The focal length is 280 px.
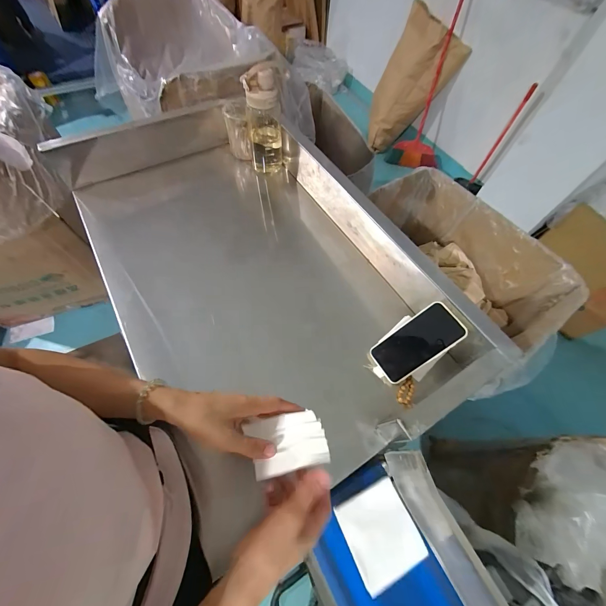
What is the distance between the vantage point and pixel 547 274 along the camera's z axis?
30.49 inches

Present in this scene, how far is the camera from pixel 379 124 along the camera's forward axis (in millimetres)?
2055

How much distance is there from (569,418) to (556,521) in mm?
939

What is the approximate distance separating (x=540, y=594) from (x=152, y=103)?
150.1 cm

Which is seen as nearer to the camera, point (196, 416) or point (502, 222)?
point (196, 416)

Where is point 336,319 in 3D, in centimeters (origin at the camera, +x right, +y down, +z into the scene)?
(7.1, 3.4, 58.8)

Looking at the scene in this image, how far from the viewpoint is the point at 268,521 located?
1.016 feet

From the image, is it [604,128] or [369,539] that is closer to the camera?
[369,539]

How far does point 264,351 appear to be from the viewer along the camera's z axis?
0.60 metres

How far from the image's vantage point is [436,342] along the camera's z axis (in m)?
0.47

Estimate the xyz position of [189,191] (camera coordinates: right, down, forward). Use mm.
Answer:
(-286, -281, 706)

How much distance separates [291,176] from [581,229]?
1.27m

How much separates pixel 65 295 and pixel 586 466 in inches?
75.80

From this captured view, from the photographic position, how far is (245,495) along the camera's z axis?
427mm

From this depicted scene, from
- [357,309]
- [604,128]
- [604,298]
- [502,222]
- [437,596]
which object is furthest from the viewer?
[604,298]

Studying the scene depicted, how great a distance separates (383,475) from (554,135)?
1.52 metres

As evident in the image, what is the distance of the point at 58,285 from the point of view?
1.25m

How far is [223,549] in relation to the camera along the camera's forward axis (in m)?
0.39

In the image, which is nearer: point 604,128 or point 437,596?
point 437,596

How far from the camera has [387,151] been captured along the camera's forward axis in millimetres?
2135

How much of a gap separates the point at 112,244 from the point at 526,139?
5.365ft

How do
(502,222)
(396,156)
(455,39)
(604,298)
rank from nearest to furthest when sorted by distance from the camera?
(502,222) → (604,298) → (455,39) → (396,156)

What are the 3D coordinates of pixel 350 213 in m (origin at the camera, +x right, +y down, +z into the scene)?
(0.101, -0.192, 0.599)
